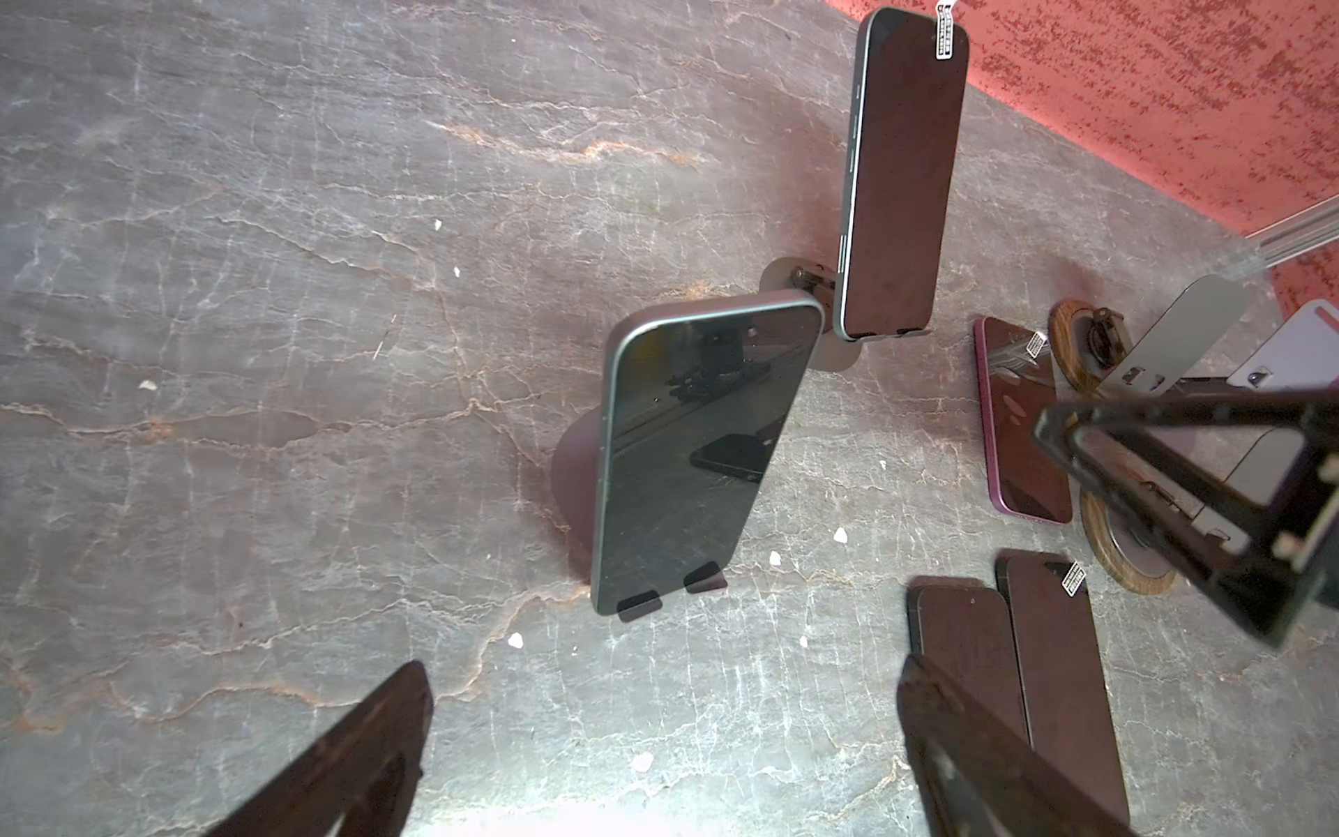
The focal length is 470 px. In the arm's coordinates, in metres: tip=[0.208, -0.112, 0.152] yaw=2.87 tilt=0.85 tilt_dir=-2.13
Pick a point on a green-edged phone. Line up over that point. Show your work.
Green-edged phone: pixel (695, 448)
Spot straight below the gripper: (566, 633)
Error right in the picture ≈ 0.027 m
Error up in the picture ≈ 0.060 m
Picture right, in the arm's axes = (cos(yaw), sin(yaw)) = (cos(2.87), sin(2.87)) = (-0.963, 0.268)
Picture up, in the arm's axes = (-sin(yaw), cos(yaw)) = (-0.268, -0.963)
Move = error right × picture right + error up × picture up = 0.027 × (-0.963, 0.268) + 0.060 × (-0.268, -0.963) = (-0.042, -0.051) m
Goal = tip + move = (0.208, -0.112) + (-0.042, -0.051) = (0.166, -0.163) m
Length of the move = √((-0.042)² + (-0.051)²) = 0.066 m
Lined up already (within 0.02 m)? 0.066 ≥ 0.02, so no
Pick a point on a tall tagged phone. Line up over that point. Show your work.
Tall tagged phone: pixel (897, 183)
Spot straight below the gripper: (566, 633)
Error right in the picture ≈ 0.147 m
Error up in the picture ≈ 0.207 m
Picture right, in the arm's axes = (cos(yaw), sin(yaw)) = (cos(2.87), sin(2.87)) = (-0.963, 0.268)
Picture up, in the arm's axes = (-sin(yaw), cos(yaw)) = (-0.268, -0.963)
Move = error right × picture right + error up × picture up = 0.147 × (-0.963, 0.268) + 0.207 × (-0.268, -0.963) = (-0.197, -0.160) m
Goal = tip + move = (0.208, -0.112) + (-0.197, -0.160) = (0.011, -0.272) m
Length of the move = √((-0.197)² + (-0.160)²) = 0.254 m
Lined up already (within 0.02 m)? 0.254 ≥ 0.02, so no
